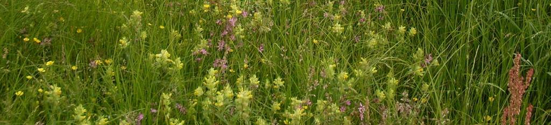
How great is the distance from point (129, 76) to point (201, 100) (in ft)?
1.13

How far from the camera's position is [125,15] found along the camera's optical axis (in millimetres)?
3299

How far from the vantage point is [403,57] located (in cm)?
321

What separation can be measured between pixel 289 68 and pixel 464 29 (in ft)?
2.73

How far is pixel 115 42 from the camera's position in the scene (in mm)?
3102

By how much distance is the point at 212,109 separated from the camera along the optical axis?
7.81 feet

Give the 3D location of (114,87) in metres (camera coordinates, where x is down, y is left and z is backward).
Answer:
(0.08, 0.52, -2.59)

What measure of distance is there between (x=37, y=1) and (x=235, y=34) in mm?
800

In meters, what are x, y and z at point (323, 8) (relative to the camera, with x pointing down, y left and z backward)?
(-0.24, -0.21, -3.55)

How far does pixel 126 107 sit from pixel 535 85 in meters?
1.53

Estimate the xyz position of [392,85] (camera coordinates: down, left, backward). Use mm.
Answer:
(79, -397, -2723)

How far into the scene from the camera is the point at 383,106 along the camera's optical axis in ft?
8.30

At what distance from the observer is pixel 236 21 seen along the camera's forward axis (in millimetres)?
3250

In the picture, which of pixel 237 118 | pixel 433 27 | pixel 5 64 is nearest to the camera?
pixel 237 118

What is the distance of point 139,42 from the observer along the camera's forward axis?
121 inches

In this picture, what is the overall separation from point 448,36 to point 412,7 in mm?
341

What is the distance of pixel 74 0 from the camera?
3.27 m

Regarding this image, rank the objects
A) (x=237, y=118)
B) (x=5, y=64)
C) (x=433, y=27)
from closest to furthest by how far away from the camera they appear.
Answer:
(x=237, y=118)
(x=5, y=64)
(x=433, y=27)

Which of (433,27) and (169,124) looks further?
(433,27)

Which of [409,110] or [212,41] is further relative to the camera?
[212,41]

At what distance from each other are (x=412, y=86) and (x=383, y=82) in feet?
0.35

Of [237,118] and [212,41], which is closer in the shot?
[237,118]

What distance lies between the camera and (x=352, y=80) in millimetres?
2668
